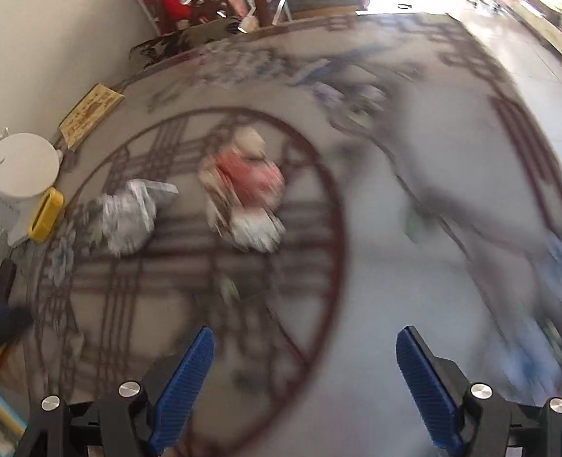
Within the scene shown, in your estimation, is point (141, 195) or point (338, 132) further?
point (338, 132)

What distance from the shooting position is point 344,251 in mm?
224

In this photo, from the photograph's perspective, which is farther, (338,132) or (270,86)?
(270,86)

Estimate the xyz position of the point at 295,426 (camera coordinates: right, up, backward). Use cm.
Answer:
(0.8, -13.6, -17.2)

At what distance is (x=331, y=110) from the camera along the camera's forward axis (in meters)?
0.304

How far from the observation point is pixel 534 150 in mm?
214

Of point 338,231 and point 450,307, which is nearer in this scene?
point 450,307

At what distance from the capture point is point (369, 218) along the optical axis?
9.12 inches

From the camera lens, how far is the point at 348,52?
35.8 centimetres

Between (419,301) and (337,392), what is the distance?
8.6 centimetres

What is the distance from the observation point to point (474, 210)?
0.207 metres

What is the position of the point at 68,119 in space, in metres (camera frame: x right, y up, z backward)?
(-0.529, 0.280, -0.564)

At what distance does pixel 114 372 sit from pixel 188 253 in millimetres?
142

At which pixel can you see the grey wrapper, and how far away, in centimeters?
(129,215), 25.5 centimeters

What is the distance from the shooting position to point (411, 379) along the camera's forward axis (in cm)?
8.8

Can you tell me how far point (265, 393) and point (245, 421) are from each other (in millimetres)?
28

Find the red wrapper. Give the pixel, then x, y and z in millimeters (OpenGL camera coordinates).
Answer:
[246, 190], at (-28, 30, -236)

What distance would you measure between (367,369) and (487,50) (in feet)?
1.514

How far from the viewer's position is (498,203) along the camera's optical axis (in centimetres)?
20.3
